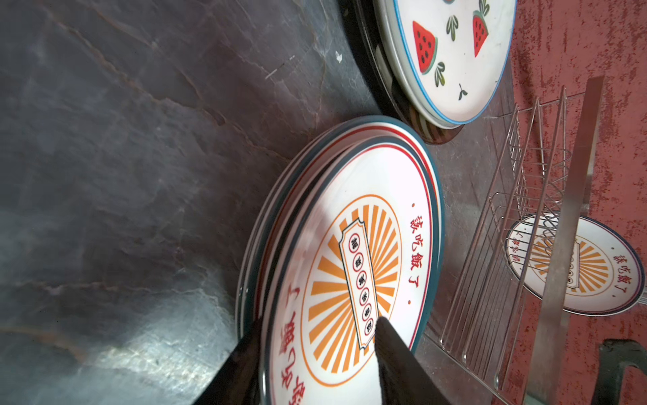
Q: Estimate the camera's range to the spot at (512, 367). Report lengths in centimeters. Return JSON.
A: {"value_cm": 66.6}
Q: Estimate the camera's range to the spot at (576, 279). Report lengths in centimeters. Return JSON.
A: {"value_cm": 39.8}
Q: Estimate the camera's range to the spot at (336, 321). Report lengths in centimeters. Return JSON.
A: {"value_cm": 13.7}
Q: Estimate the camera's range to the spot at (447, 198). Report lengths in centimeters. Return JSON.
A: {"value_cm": 29.2}
